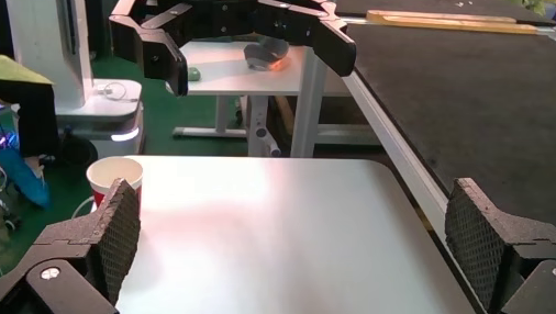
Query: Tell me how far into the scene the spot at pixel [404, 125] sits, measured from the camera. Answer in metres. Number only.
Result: 0.742
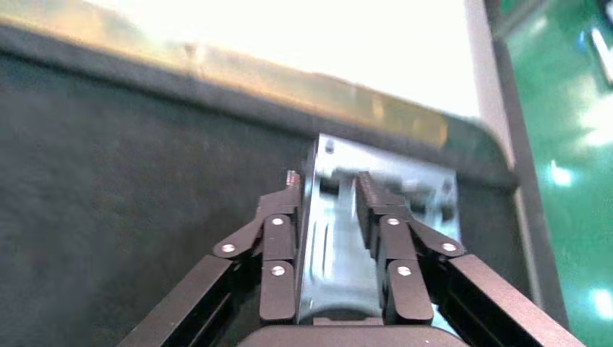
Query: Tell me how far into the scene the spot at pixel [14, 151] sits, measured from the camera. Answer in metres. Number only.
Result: 0.172
